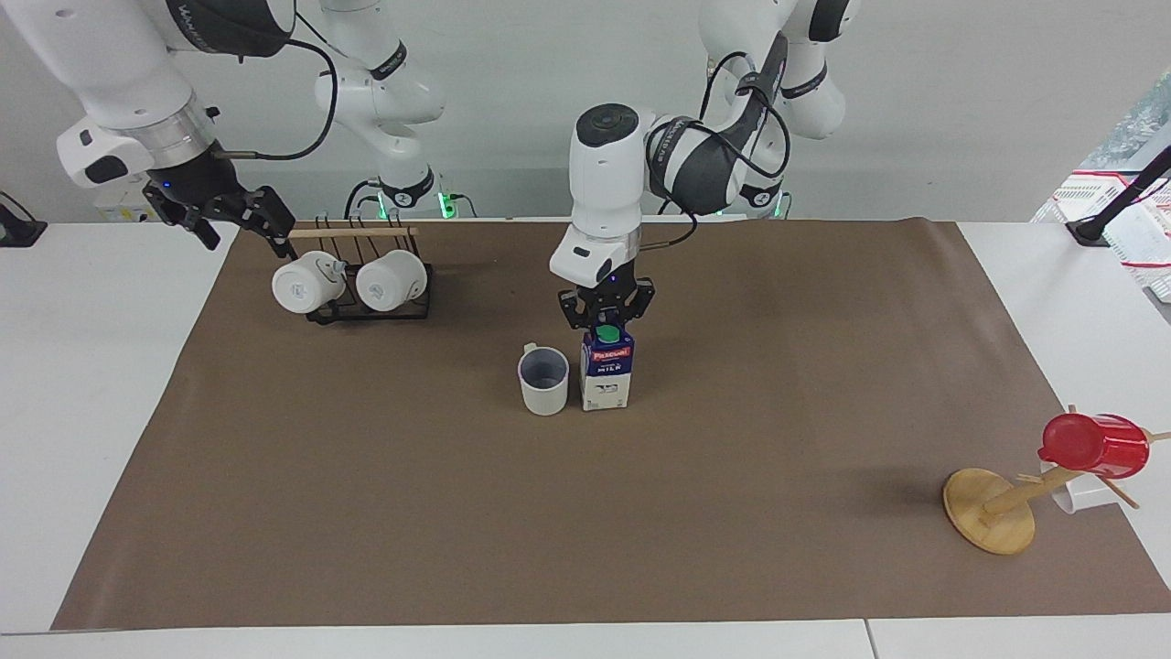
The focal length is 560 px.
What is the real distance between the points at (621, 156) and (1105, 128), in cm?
214.0
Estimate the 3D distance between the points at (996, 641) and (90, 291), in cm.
165.7
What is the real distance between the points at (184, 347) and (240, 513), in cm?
36.7
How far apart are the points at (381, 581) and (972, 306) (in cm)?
119.6
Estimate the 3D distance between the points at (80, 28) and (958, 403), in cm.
124.8
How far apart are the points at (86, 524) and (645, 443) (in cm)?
86.2
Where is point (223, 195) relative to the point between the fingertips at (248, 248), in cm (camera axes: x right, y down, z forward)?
3.2, -4.4, -9.7
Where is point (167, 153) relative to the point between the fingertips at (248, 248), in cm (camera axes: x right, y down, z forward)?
3.1, -6.4, -17.7
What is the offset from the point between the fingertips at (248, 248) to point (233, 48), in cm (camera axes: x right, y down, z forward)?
9.4, -16.2, -18.0
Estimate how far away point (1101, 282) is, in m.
1.184
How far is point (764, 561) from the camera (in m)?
0.836
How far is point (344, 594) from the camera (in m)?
0.798
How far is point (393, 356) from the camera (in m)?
1.036
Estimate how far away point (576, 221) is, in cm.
68.1
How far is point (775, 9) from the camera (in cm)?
69.8
